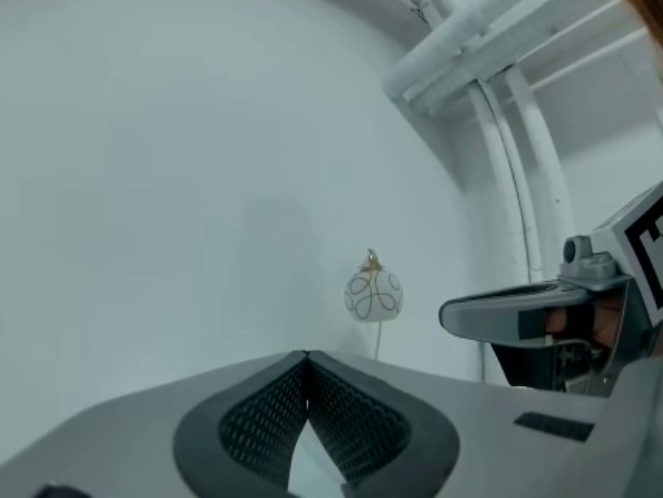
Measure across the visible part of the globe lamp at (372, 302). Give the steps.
Physical size ~ 12.5 cm
Endpoints: (344, 289), (397, 315)
Size in pixels = sqrt((397 - 344)**2 + (315 - 289)**2) = 59 px
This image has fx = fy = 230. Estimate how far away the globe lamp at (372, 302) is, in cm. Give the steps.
Depth = focal length * physical size / size in pixels = 230 * 12.5 / 59 = 48.7 cm
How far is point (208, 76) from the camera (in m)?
0.632
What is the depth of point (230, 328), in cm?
54.2
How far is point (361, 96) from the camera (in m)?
0.918
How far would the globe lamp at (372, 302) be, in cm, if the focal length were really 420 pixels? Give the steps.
Depth = focal length * physical size / size in pixels = 420 * 12.5 / 59 = 89.0 cm
